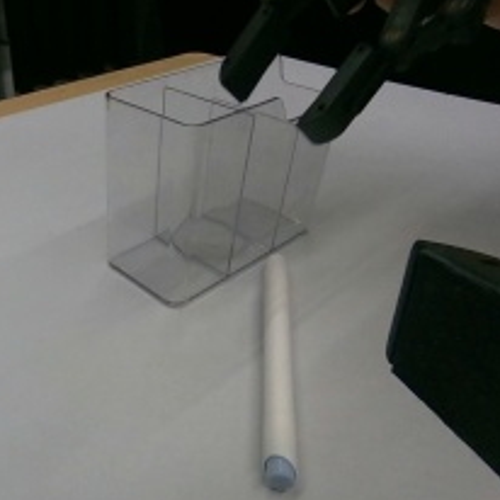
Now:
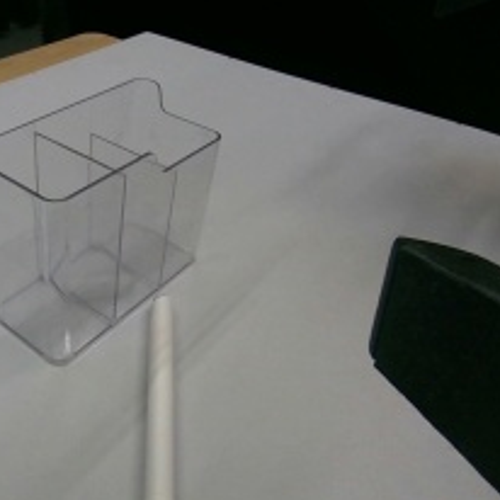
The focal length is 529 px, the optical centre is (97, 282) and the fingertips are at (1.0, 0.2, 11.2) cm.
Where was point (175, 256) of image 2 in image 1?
[288, 226]
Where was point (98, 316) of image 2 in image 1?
[213, 271]
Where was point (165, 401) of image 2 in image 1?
[283, 338]
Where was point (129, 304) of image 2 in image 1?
[243, 262]
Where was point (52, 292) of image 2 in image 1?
[168, 249]
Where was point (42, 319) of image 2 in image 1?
[159, 269]
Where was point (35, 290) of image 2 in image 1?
[151, 246]
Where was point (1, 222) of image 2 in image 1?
[126, 178]
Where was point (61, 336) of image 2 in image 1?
[178, 283]
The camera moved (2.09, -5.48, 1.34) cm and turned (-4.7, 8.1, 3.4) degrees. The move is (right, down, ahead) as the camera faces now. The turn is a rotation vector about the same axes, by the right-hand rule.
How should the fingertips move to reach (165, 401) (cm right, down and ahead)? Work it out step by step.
Match in image 1: (283, 338)
Lens distortion: small
With the camera's turn undone = (283, 338) rotated by (4.7, -8.1, -3.4) degrees = (203, 285)
Disparity in y = 285 - 401 = -116 px
Pixels from centre = 285 - 282 = 3 px
Depth = (focal length * move down - pixels from centre * move ahead) / disparity = (529 * (-5.48) - 3 * 1.34) / (-116) = (-2898.92 - 4.02) / (-116) = -2902.94 / (-116) = 25.0 cm
Right of the camera = (x - centre x) * depth / focal length = (165 - 97) * 25.0 / 529 = 3.2 cm
Down from the camera = (y - centre y) * depth / focal length = (401 - 282) * 25.0 / 529 = 5.6 cm
Offset = (right, down, depth) - fingertips = (3.2, 5.6, 25.0) - (1.0, 0.2, 11.2) = (2.2, 5.4, 13.8) cm
If I closed now, would that point be between the fingertips? no
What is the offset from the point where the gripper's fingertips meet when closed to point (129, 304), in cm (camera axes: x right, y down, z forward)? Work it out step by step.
Match in image 1: (243, 262)
Lens distortion: small
With the camera's turn undone = (243, 262) rotated by (4.7, -8.1, -3.4) degrees = (163, 213)
Disparity in y = 213 - 304 = -91 px
Pixels from centre = 213 - 282 = -69 px
Depth = (focal length * move down - pixels from centre * move ahead) / disparity = (529 * (-5.48) - (-69) * 1.34) / (-91) = (-2898.92 - (-92.46)) / (-91) = -2806.46 / (-91) = 30.8 cm
Right of the camera = (x - centre x) * depth / focal length = (129 - 97) * 30.8 / 529 = 1.9 cm
Down from the camera = (y - centre y) * depth / focal length = (304 - 282) * 30.8 / 529 = 1.3 cm
Offset = (right, down, depth) - fingertips = (1.9, 1.3, 30.8) - (1.0, 0.2, 11.2) = (0.9, 1.1, 19.6) cm
If I closed now, would that point be between the fingertips? no
